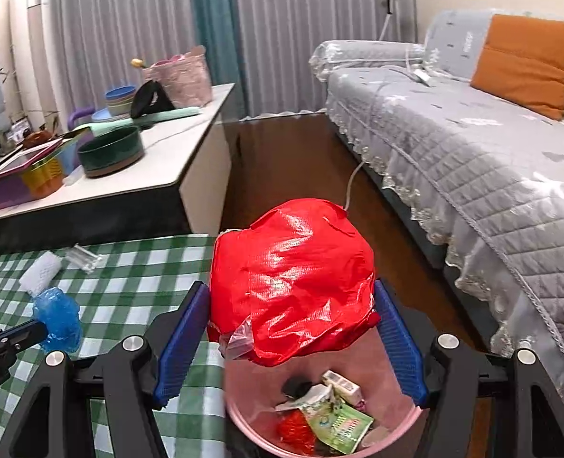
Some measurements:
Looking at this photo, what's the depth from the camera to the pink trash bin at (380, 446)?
21.1 centimeters.

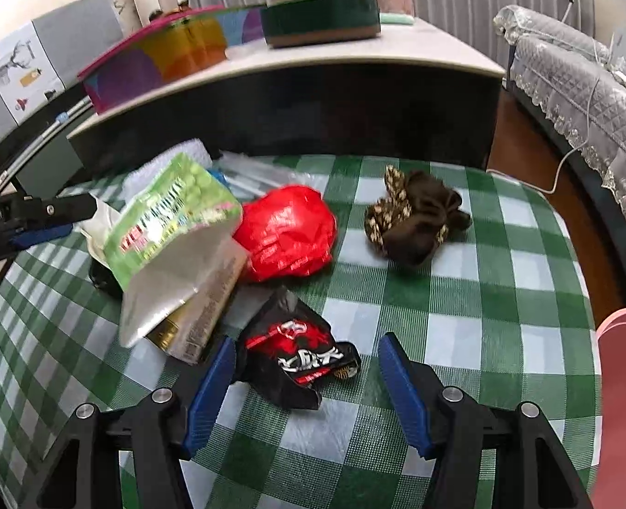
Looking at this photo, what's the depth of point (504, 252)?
16.4 centimeters.

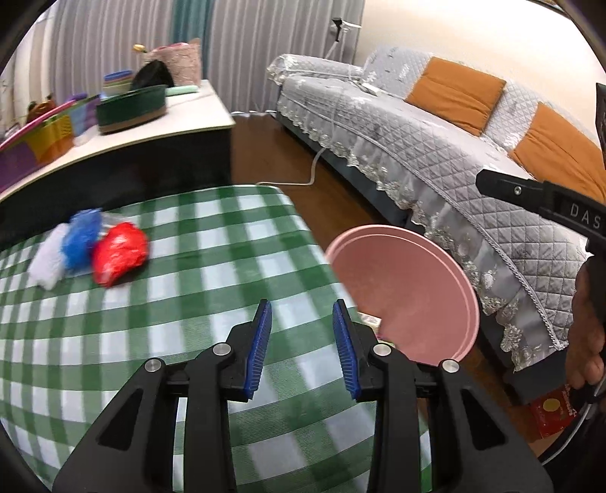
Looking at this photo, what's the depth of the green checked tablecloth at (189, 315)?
18.5 centimeters.

